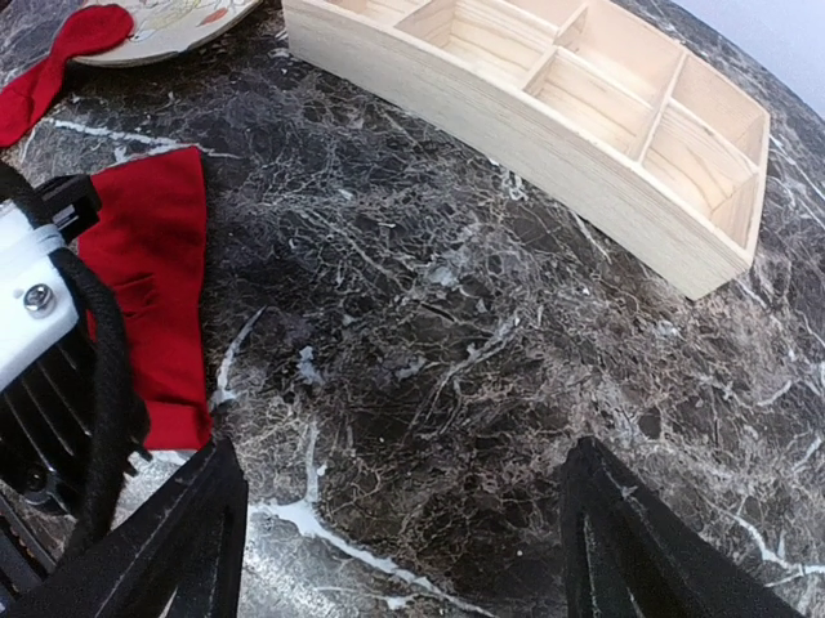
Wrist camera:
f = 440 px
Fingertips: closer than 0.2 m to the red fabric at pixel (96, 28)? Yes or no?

no

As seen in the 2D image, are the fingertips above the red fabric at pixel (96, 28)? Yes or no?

no

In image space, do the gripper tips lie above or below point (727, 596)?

above

